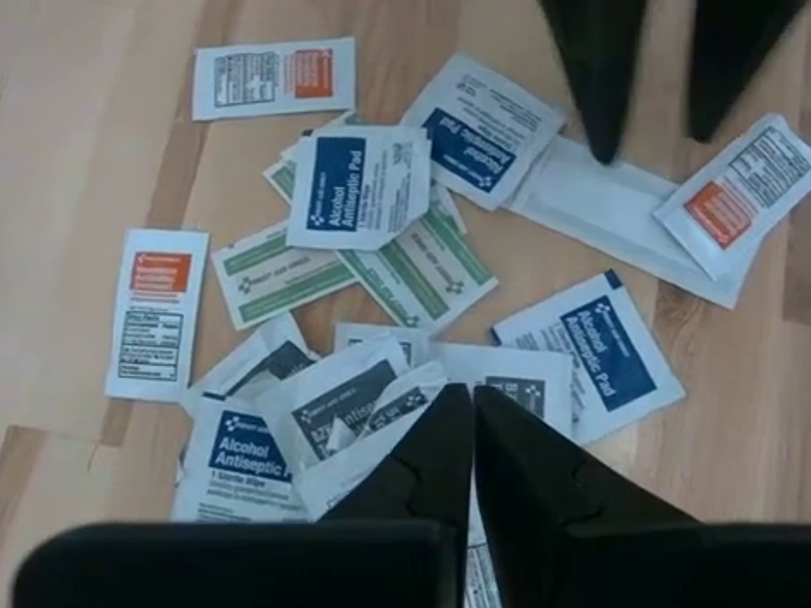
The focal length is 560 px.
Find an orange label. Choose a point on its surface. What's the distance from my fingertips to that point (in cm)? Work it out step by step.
Where the fingertips would meet: at (473, 405), depth ≈ 10.9 cm
Orange label: at (160, 268), depth ≈ 20.6 cm
Ahead = object depth − fingertip depth = 20.6 − 10.9 = 9.7 cm
Right of the fingertips ≈ -10.7 cm
Down from the fingertips ≈ -3.4 cm
Distance = √(ahead² + right² + down²) = √(9.7² + (-10.7)² + (-3.4)²) = 14.8 cm
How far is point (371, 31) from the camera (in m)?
0.220
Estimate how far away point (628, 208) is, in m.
0.203
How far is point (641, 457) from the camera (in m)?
0.188
